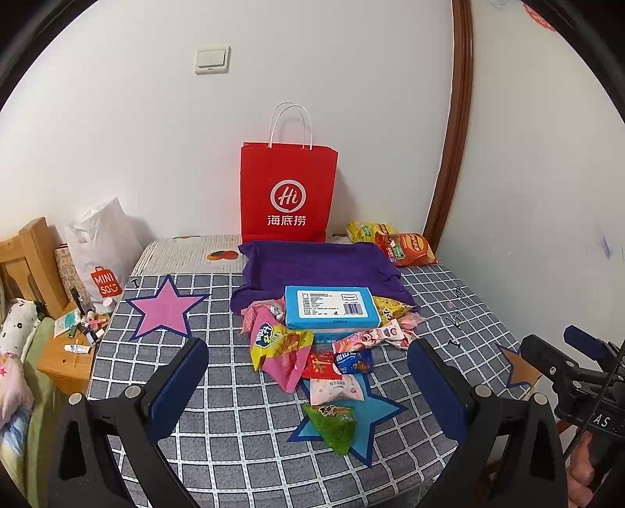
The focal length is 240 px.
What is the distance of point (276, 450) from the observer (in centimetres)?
23.7

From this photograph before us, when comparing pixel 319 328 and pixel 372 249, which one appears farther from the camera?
pixel 372 249

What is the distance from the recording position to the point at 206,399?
0.282 metres

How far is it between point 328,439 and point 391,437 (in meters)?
0.095

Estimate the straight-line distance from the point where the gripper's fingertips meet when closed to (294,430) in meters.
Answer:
0.219

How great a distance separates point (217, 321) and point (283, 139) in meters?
0.494

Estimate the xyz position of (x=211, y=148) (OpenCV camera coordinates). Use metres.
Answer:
(-0.261, -0.328, 0.547)

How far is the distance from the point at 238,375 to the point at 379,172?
69.5 cm

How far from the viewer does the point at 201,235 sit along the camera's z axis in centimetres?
67.8

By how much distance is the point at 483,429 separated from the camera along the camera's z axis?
4.5 cm

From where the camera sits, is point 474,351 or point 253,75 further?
point 253,75

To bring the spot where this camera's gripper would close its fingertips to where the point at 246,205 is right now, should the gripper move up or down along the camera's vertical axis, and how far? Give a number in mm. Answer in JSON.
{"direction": "up", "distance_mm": 193}

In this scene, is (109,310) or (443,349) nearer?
(443,349)

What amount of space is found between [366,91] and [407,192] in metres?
0.382

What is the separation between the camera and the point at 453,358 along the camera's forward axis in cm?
37.6

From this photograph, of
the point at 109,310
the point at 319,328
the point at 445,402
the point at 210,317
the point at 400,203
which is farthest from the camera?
the point at 400,203

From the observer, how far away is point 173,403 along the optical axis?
0.068m

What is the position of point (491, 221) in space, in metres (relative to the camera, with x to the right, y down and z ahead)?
(0.596, -0.162, 0.602)

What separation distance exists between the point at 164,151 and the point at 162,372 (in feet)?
2.164

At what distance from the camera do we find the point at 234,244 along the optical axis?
65.1 cm

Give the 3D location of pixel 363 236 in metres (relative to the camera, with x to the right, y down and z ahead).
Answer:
(0.162, -0.101, 0.687)

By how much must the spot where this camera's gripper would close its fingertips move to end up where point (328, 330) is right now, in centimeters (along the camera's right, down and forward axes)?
(3.4, 6.2, 25.4)

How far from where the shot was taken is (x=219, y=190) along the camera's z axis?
62.1 centimetres

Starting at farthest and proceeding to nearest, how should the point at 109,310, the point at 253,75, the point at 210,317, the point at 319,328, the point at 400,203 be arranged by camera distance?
the point at 400,203
the point at 109,310
the point at 253,75
the point at 210,317
the point at 319,328

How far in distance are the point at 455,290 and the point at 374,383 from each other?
40.8cm

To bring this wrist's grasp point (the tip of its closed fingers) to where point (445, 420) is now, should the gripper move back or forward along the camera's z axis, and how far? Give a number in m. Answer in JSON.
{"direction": "back", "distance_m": 0.067}

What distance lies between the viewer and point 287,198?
560mm
